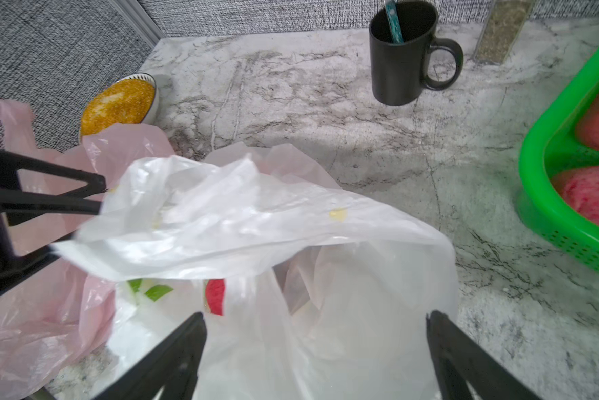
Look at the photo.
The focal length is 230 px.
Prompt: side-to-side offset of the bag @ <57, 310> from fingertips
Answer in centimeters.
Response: Maybe 35.4 cm left.

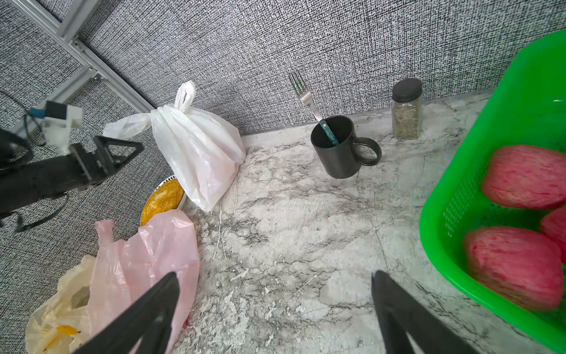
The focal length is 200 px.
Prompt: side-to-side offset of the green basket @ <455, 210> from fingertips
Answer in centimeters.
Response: Maybe 23.2 cm right.

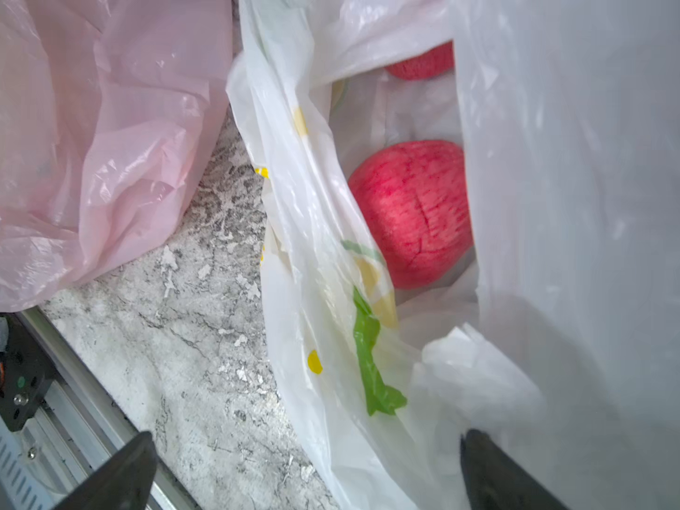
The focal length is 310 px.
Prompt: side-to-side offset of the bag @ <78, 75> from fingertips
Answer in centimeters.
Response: Maybe 21.2 cm left.

